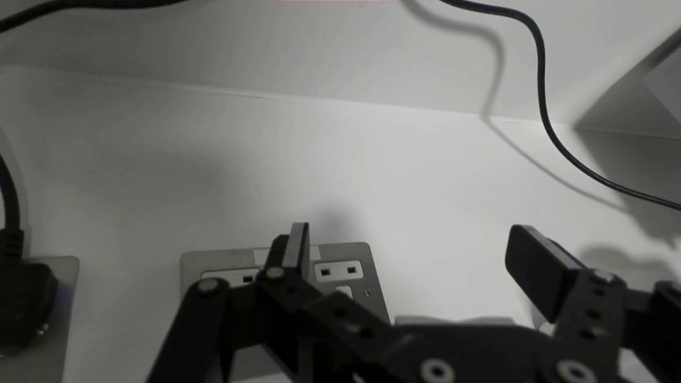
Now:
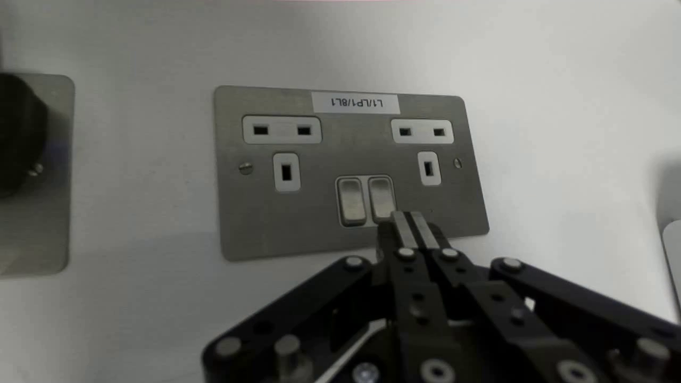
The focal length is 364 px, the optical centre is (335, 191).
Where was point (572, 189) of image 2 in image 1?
[460, 304]
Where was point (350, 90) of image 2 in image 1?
hidden
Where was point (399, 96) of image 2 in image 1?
[319, 246]
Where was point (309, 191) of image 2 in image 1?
hidden
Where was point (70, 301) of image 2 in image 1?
out of view
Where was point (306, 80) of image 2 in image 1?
[249, 241]
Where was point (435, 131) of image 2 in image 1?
[348, 269]
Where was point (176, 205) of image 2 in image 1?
[147, 347]
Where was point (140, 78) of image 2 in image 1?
[127, 252]
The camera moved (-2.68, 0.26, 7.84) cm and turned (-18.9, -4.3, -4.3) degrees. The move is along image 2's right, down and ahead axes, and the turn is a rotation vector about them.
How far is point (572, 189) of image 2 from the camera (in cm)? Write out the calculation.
Match in image 1: (460, 304)
Lens distortion: small
Corrected for the turn = (460, 304) rotated by (18.9, 4.3, 4.3) degrees = (480, 192)
Parallax in x = 480 − 572 = -92 px
Pixels from centre = 480 − 335 = 145 px
Depth = (focal length × move right − pixels from centre × move ahead) / parallax = (364 × (-2.68) − 145 × 7.84) / (-92) = (-975.52 − 1136.8) / (-92) = -2112.32 / (-92) = 23.0 cm
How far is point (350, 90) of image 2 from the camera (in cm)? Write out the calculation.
Match in image 1: hidden, so can't triangulate
Depth ≈ 20.2 cm
